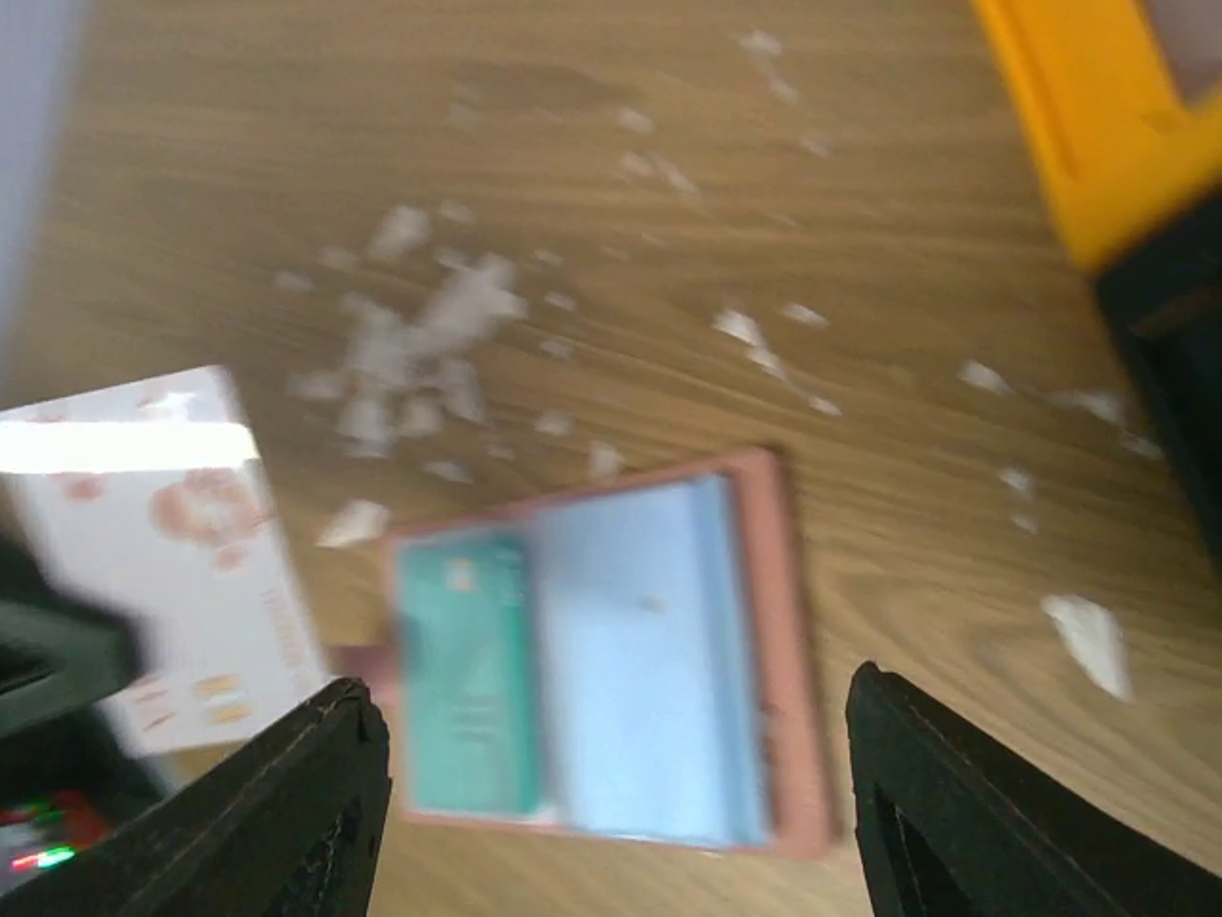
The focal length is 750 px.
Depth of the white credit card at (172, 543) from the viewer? about 16.2 cm
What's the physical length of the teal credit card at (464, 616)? about 9.1 cm
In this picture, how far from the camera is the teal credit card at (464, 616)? about 24.8 cm
